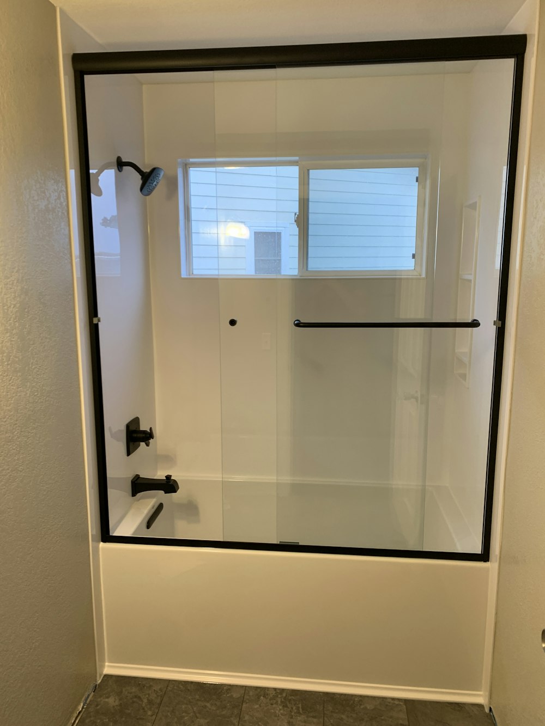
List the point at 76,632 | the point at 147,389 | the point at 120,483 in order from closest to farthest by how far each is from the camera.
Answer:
1. the point at 76,632
2. the point at 120,483
3. the point at 147,389

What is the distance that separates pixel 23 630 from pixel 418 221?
191cm

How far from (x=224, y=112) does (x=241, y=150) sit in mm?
168

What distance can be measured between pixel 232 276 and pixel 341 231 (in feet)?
1.70

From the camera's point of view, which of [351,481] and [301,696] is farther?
[351,481]

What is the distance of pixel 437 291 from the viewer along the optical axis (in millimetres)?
2021

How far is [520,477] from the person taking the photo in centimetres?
160

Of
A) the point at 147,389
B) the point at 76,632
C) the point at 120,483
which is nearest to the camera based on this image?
the point at 76,632

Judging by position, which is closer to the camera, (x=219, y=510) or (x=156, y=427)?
(x=219, y=510)

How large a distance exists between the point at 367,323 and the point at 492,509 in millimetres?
824

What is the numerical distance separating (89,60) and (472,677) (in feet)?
8.07

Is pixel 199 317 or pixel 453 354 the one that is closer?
pixel 453 354

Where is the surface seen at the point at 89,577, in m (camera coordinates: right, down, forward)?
(-0.65, 0.76, 1.87)

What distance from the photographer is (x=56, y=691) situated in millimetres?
1651

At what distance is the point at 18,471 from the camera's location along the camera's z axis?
1426 mm

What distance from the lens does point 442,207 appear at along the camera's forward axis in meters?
2.04

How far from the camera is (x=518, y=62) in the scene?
1.62m

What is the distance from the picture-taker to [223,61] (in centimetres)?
177

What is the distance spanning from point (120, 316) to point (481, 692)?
1977 mm

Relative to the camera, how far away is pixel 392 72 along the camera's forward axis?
1.90 m

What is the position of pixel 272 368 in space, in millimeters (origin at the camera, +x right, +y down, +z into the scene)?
(1, 25, 2475)

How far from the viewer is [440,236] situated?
2057mm

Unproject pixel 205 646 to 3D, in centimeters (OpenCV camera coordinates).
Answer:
(-25, 105, 196)
